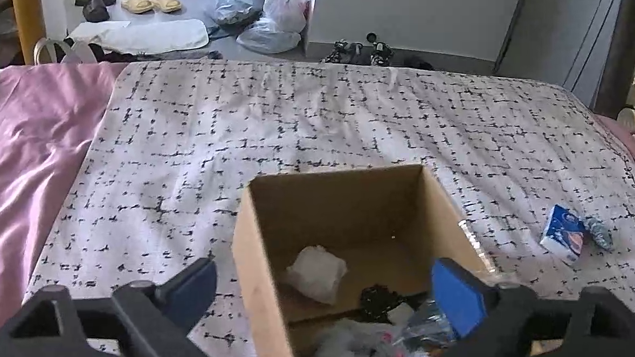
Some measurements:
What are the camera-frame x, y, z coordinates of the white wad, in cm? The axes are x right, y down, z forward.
[-0.7, 8.2, 30.9]
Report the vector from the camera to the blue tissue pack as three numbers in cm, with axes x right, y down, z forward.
[27.4, 8.1, 40.0]
